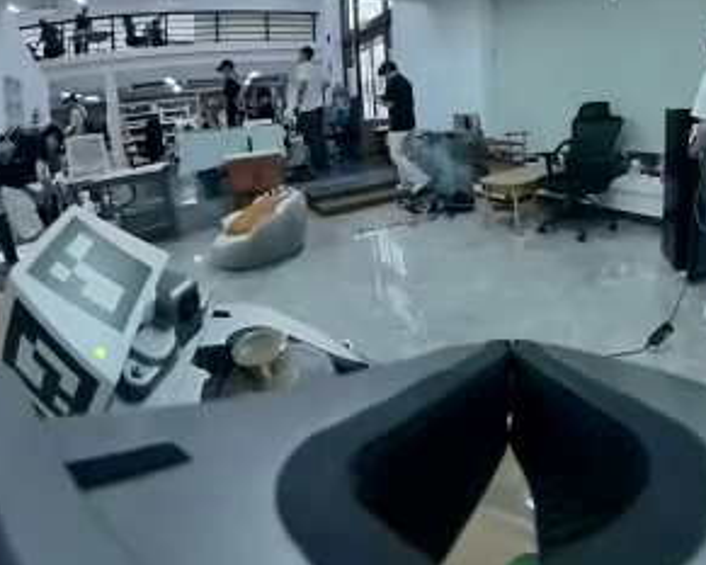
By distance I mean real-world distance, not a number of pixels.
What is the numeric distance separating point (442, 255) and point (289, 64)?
5.118 m

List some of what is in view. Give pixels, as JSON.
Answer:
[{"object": "jar", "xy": [255, 347]}]

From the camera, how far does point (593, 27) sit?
2.341m

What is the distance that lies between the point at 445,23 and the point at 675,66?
334.4 cm

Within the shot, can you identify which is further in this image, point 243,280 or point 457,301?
point 243,280

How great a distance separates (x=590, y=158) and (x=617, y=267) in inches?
46.35

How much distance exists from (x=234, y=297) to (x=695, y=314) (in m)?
2.985

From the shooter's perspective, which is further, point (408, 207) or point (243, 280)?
point (408, 207)

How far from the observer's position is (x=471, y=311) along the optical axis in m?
2.124

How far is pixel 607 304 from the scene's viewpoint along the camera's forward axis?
1784 mm

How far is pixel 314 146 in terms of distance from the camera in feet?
17.043

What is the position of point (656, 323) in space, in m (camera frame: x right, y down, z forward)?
(1.482, 0.321, 1.494)

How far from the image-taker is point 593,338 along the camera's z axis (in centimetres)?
159.2

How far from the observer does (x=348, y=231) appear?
3946 mm

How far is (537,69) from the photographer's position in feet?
10.396

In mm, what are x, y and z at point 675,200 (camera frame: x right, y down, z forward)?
(2045, -420, 1717)

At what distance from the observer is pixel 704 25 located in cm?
140.5

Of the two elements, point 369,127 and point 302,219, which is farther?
point 369,127
